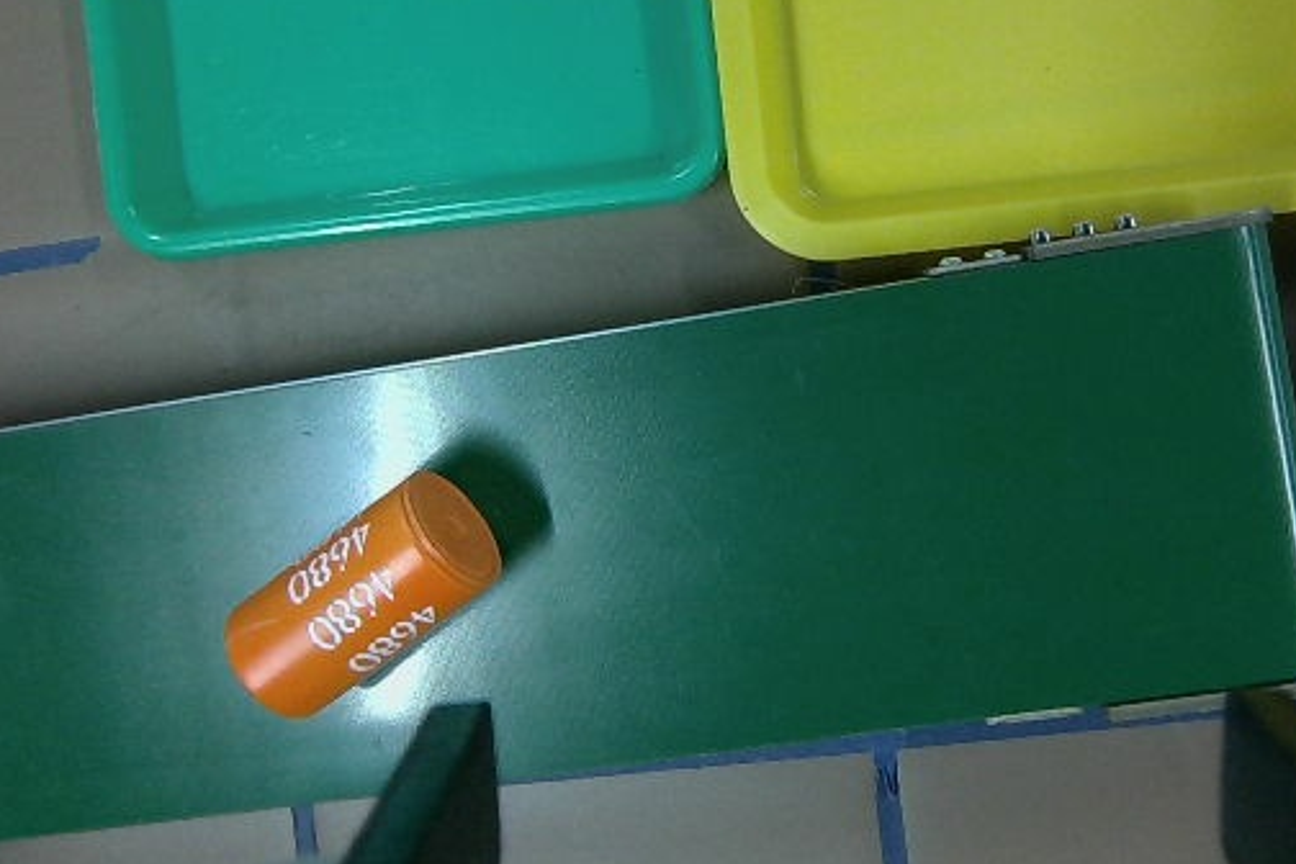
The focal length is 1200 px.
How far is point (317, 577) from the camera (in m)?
0.404
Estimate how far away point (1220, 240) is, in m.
0.394
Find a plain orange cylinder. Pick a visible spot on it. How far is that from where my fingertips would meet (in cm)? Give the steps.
Where the fingertips would meet: pixel (851, 723), depth ≈ 16.0 cm
Plain orange cylinder: pixel (366, 595), depth ≈ 39.8 cm
Forward = object depth - fingertip depth = 39.8 - 16.0 = 23.8 cm
Right of the fingertips ≈ -14.4 cm
Down from the fingertips ≈ 4.3 cm
Straight-line distance = sqrt(forward^2 + right^2 + down^2) = sqrt(23.8^2 + (-14.4)^2 + 4.3^2) = 28.1 cm
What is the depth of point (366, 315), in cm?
49.3
